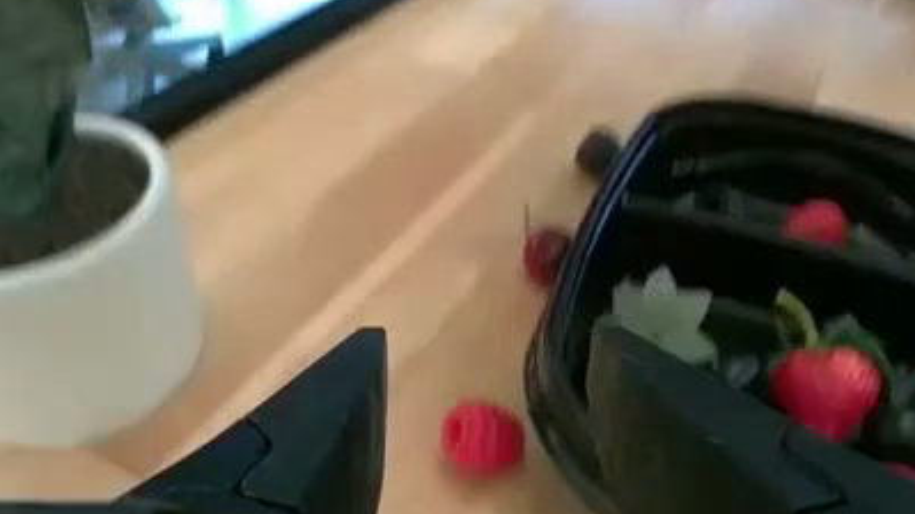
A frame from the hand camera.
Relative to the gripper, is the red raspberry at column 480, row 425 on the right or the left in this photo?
right
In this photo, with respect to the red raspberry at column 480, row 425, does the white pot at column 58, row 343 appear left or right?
left
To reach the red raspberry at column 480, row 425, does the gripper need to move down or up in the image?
down
